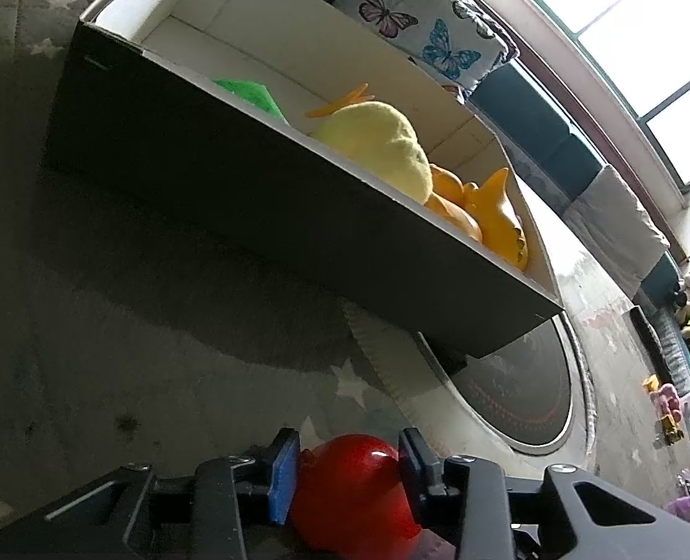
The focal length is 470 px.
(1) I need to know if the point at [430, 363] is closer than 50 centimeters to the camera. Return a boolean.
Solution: true
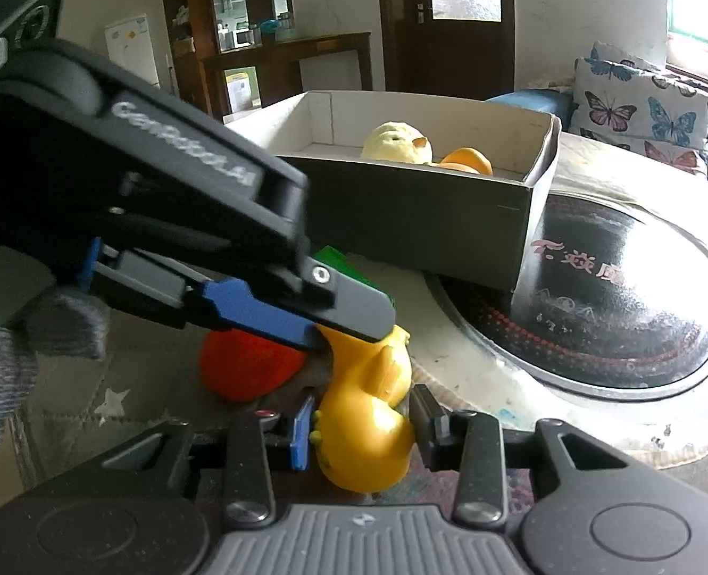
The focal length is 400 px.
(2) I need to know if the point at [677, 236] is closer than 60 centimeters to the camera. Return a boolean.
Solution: true
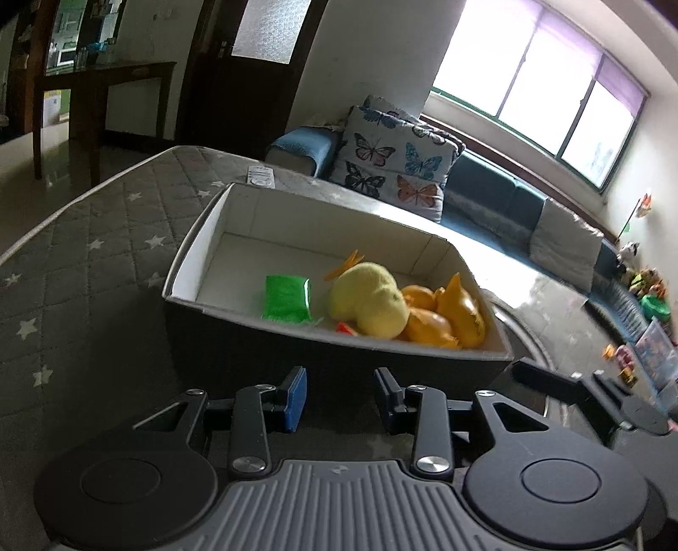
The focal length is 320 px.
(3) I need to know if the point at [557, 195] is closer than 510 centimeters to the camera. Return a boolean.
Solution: true
